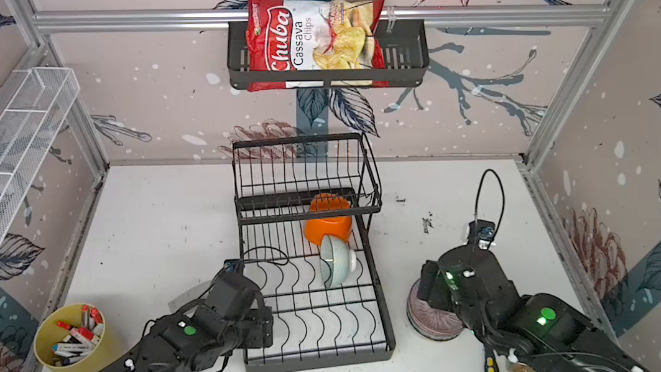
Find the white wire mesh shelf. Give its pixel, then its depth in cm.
(23, 124), 87.4 cm
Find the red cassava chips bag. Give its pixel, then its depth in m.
(281, 33), 0.887 m
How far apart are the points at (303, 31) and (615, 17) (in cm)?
64.3
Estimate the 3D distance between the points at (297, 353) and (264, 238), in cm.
27.6
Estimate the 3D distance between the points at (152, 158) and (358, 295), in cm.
69.7
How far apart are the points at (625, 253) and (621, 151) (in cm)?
21.2
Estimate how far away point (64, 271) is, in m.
1.074
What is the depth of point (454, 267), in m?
0.567
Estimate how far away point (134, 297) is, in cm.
98.1
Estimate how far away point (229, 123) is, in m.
1.181
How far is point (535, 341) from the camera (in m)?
0.502
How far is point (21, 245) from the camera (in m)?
0.937
